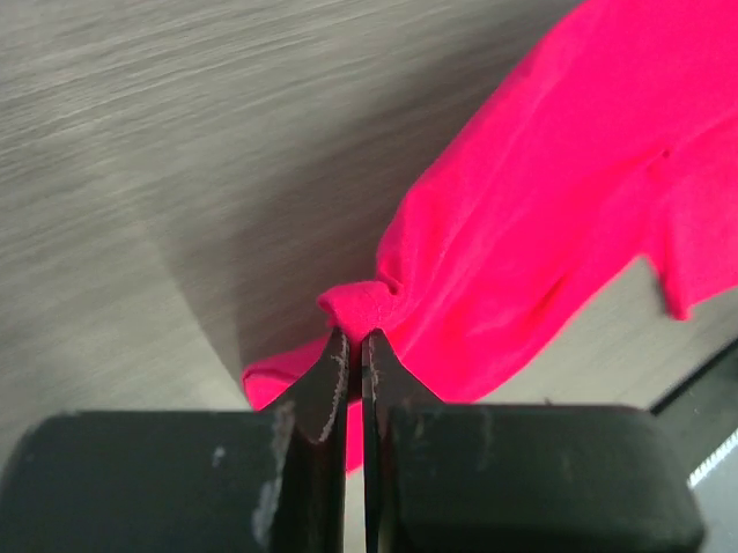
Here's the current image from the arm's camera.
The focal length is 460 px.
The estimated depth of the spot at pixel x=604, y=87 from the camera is 33.3 cm.
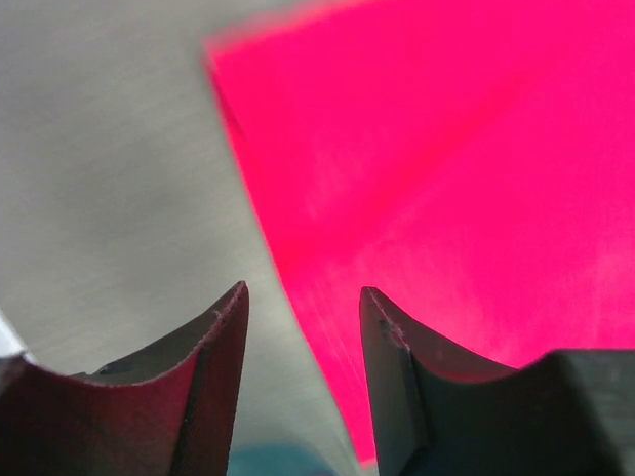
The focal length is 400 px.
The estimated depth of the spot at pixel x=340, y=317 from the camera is 26.8 cm.
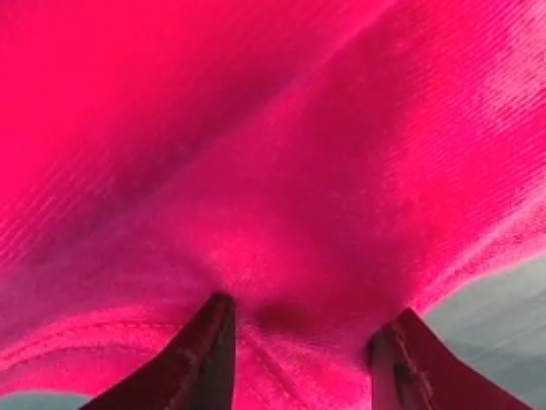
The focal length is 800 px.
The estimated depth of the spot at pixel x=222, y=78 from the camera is 9.4 cm.
